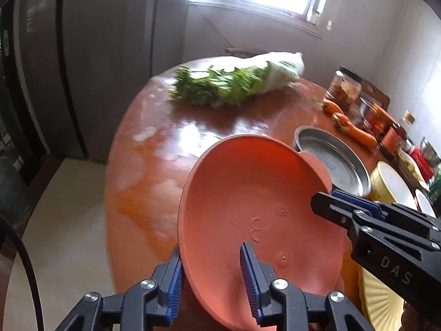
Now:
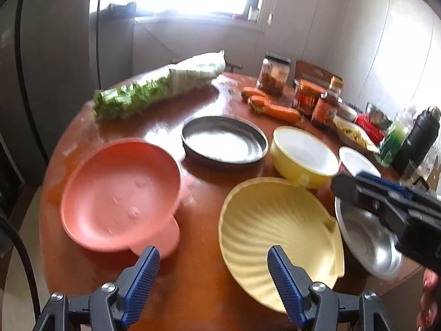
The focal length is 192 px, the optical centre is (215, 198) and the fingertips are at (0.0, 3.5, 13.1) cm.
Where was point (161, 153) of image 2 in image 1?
[303, 165]
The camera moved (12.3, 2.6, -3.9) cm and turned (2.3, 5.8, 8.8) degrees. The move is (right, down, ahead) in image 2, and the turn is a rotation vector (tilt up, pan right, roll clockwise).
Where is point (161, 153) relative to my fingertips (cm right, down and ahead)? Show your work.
Same point in image 1: (303, 165)
Lens distortion: small
Without the rotation = (303, 165) rotated by (-2.3, -5.8, -8.8) degrees = (275, 163)
Parallax in x = 275 − 161 = 114 px
Pixels from centre = 275 − 215 = 60 px
Depth = (focal length × move right − pixels from centre × move ahead) ÷ parallax = (192 × 12.3 − 60 × (-3.9)) ÷ 114 = (2361.6 − (-234)) ÷ 114 = 2595.6 ÷ 114 = 22.8 cm
Right of the camera ≈ -6.7 cm
Down from the camera ≈ -5.6 cm
Offset = (right, down, depth) − fingertips = (-6.7, -5.6, 22.8) − (0.0, 3.5, 13.1) = (-6.7, -9.1, 9.7) cm
If I closed now, would that point be between the fingertips? no
